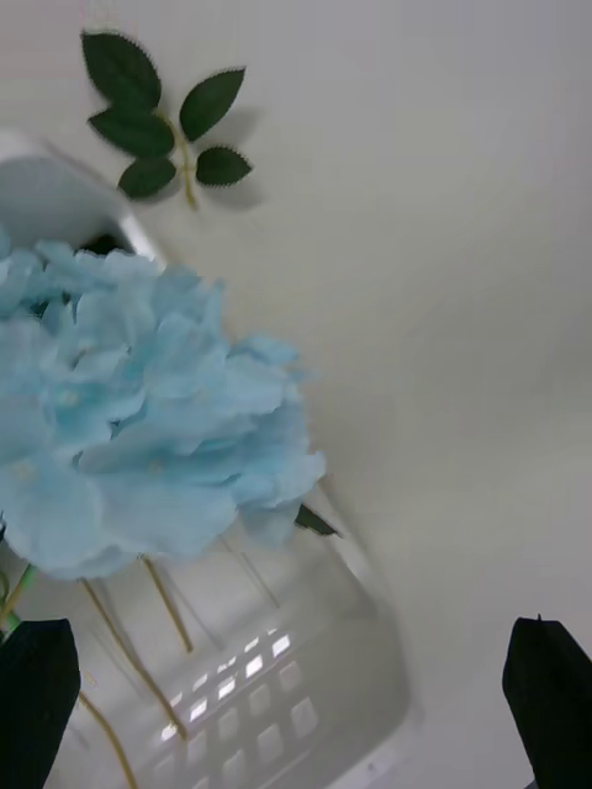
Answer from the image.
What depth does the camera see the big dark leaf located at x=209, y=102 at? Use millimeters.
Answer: 333 mm
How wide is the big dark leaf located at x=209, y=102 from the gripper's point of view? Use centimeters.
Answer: 2.7 cm
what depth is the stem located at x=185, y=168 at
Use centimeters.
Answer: 35.5 cm
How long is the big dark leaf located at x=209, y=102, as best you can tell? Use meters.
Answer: 0.058 m
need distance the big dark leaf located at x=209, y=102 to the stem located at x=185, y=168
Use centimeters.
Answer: 4.7 cm
